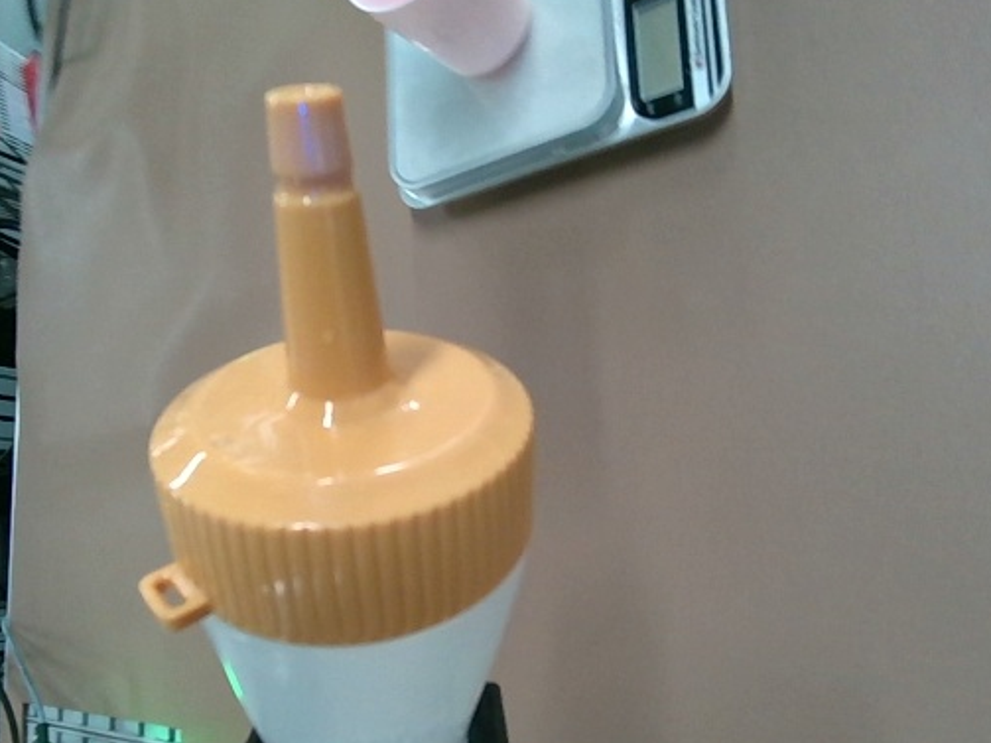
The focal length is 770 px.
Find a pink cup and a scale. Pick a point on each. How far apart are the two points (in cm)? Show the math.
Pink cup: at (465, 16), depth: about 38.3 cm
Scale: at (623, 60), depth: about 40.6 cm
Offset in the image plane: about 8.6 cm
Depth offset = 40.6 - 38.3 = 2.3 cm
Distance = sqrt(offset in the image plane^2 + depth offset^2) = sqrt(8.6^2 + 2.3^2) = 8.9 cm
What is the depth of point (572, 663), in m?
0.412
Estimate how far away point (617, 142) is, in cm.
40.7
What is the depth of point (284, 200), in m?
0.085
